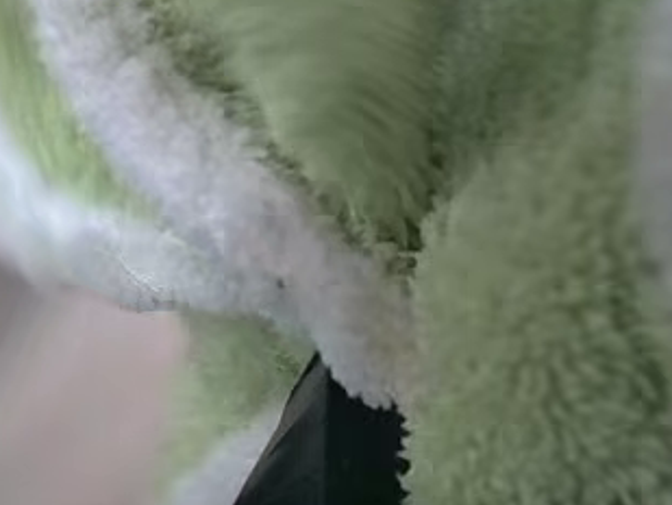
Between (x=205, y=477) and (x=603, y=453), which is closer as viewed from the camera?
(x=603, y=453)

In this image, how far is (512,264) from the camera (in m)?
0.058

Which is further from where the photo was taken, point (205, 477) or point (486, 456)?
point (205, 477)

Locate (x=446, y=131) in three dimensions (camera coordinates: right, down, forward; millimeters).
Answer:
(8, -9, 65)

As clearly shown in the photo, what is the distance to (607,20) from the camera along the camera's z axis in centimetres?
6.2

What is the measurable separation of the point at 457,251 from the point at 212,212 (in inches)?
0.73

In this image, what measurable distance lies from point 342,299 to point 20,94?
36 mm

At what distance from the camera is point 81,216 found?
0.244 feet

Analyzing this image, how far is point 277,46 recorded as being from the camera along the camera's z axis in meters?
0.065

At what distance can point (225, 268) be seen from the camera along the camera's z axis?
66 millimetres

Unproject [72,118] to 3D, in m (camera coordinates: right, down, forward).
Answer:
(-0.022, -0.011, 0.071)

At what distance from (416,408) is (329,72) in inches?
1.01

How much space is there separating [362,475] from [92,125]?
0.035 metres

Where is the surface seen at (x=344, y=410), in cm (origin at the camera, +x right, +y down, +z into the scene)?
(0.1, 1.1, 6.1)

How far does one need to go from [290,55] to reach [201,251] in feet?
0.054

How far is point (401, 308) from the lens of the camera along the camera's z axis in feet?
0.203

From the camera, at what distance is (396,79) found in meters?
0.066

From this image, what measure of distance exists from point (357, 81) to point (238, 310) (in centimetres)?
2.0

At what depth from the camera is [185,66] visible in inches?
2.59

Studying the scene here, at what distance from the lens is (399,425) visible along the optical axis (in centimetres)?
6.0
